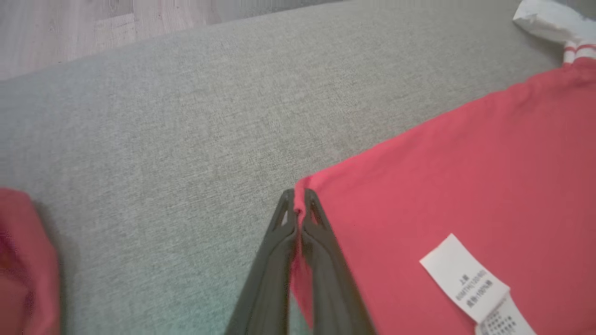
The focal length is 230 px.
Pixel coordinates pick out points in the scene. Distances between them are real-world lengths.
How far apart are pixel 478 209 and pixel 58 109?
0.895 feet

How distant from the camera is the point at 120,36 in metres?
0.710

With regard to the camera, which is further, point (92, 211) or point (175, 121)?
point (175, 121)

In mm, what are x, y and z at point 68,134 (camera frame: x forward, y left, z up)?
(137, 145, 28)

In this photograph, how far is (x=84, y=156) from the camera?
0.130 meters

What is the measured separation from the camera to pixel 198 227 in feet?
0.374

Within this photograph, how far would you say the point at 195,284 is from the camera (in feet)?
0.340

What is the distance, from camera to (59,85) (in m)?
0.159

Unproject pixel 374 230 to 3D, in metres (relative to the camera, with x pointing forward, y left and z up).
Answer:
(0.117, -0.039, -0.027)

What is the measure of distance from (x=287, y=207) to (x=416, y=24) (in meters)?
0.209

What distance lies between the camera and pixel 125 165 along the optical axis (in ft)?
0.419

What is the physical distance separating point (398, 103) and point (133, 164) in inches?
6.60

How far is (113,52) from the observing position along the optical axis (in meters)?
0.175

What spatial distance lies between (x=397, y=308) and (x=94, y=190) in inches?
6.59

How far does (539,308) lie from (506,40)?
21.2 centimetres

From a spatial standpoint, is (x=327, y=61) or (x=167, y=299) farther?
(x=327, y=61)

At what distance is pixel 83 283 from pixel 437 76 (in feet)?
0.804

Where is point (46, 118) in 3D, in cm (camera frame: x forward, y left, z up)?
(14.4, 16.9, 4.1)

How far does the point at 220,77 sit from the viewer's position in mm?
159

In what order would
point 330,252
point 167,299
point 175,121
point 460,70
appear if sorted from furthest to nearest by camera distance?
point 460,70 > point 175,121 > point 167,299 > point 330,252

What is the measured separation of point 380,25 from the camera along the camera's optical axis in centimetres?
19.2

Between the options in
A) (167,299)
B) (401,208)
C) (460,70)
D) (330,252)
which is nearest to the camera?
(330,252)
